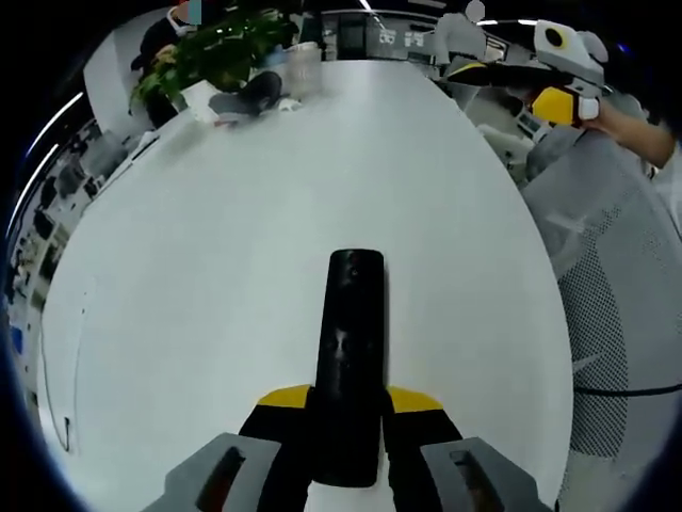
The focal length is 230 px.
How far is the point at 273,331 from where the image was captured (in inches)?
5.68

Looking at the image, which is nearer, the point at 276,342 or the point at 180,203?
the point at 276,342

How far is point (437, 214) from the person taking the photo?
0.194 m

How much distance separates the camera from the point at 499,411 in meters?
0.110

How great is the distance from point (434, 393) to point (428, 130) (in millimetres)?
349

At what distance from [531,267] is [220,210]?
12.59 inches

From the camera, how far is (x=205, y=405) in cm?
11.5

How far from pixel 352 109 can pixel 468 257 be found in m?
0.343

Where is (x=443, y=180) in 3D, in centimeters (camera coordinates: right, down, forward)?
(10.0, -10.4, 22.0)

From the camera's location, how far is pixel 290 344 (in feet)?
0.459

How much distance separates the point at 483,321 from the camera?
0.143 meters

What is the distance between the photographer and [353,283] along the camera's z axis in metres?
0.131

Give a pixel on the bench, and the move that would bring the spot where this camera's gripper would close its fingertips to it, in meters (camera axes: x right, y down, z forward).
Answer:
(192, 268), offset (-0.146, -0.057, 0.046)

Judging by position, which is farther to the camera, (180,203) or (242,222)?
(180,203)

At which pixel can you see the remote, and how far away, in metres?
(347, 353), 0.112 metres

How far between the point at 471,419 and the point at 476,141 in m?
0.378

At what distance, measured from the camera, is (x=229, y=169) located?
0.246m

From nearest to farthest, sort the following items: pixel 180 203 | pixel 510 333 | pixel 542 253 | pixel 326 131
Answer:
pixel 510 333 → pixel 542 253 → pixel 180 203 → pixel 326 131

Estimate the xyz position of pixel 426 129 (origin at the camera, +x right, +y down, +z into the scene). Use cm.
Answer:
(11.7, -22.9, 28.9)
